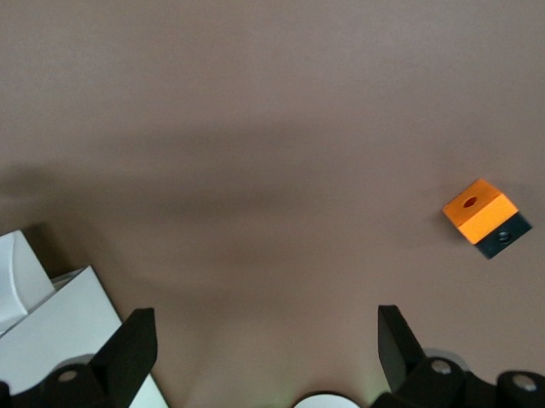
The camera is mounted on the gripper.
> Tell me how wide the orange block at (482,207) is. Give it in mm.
70
